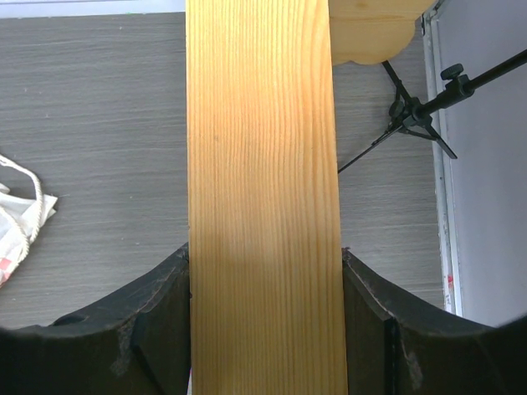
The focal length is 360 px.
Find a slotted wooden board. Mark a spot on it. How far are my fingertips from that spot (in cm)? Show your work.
Where the fingertips would meet: at (267, 249), depth ≈ 14.9 cm
Slotted wooden board: at (268, 343), depth ≈ 11.2 cm
Ahead = object depth − fingertip depth = 11.2 − 14.9 = -3.7 cm
Right of the fingertips ≈ 0.1 cm
Down from the fingertips ≈ 2.5 cm
Straight-line distance = √(ahead² + right² + down²) = √((-3.7)² + 0.1² + 2.5²) = 4.5 cm
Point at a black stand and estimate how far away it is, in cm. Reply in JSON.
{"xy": [406, 112], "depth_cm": 45.3}
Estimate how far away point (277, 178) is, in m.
0.119
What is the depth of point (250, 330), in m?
0.113
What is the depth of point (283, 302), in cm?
11.4
